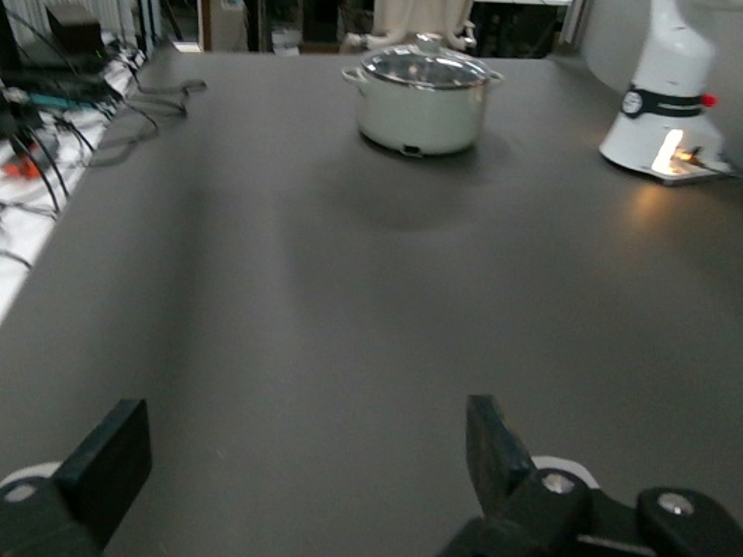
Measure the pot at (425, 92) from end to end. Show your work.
Actual span ≈ 25.6 cm
Edge pixels: (354, 67), (483, 121)
Span in pixels = √((483 - 354)² + (121 - 67)²) = 140 px
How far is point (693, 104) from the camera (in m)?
0.911
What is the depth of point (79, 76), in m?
1.165
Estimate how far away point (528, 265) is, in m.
0.732
